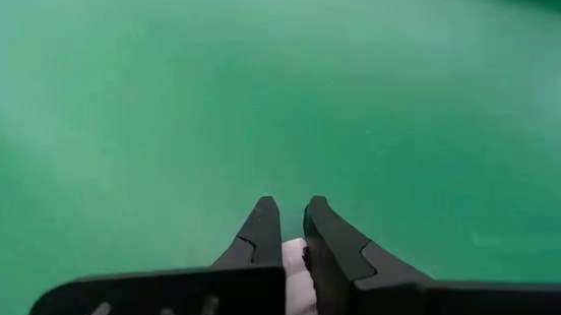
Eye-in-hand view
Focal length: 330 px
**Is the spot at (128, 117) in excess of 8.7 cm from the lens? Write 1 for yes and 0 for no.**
1

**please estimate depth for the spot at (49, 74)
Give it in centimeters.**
20.0 cm

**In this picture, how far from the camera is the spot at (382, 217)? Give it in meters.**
0.132 m

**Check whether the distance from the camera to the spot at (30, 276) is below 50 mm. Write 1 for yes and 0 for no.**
0

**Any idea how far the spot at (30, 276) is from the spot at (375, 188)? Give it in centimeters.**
14.4 cm

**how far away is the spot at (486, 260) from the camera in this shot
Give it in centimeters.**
11.5 cm

